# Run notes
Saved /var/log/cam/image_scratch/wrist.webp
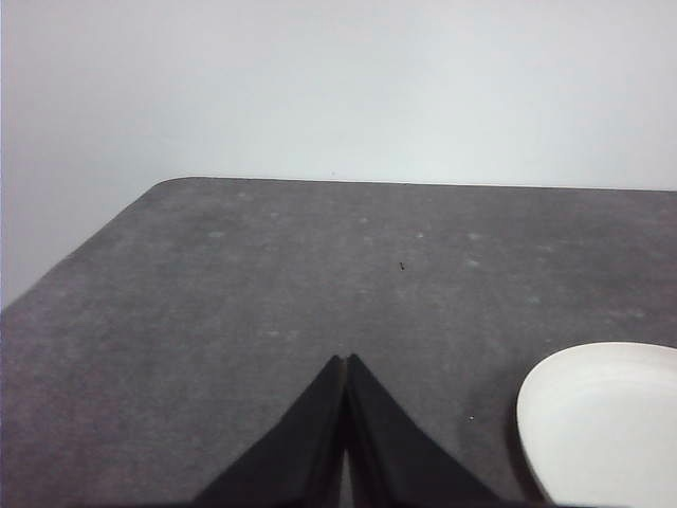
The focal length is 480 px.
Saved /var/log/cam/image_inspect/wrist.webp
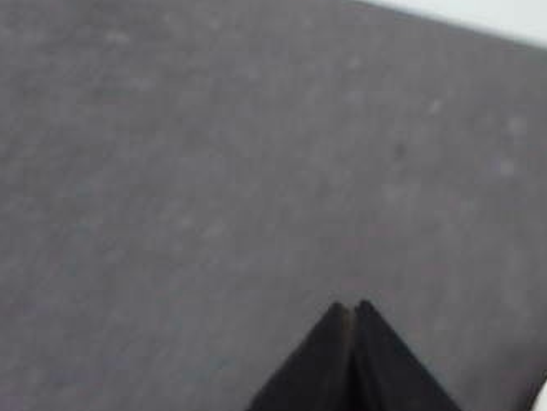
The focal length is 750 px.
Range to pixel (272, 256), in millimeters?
378 mm
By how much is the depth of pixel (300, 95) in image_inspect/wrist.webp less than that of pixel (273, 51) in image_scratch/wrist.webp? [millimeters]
127 mm
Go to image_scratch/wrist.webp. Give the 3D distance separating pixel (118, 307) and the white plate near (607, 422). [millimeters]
378 mm
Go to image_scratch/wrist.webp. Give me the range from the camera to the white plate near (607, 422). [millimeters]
305 mm
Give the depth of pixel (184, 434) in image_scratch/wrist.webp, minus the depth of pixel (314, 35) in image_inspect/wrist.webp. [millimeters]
-334 mm
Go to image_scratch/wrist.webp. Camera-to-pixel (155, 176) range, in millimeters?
732 mm
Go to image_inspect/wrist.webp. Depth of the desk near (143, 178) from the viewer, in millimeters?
410 mm
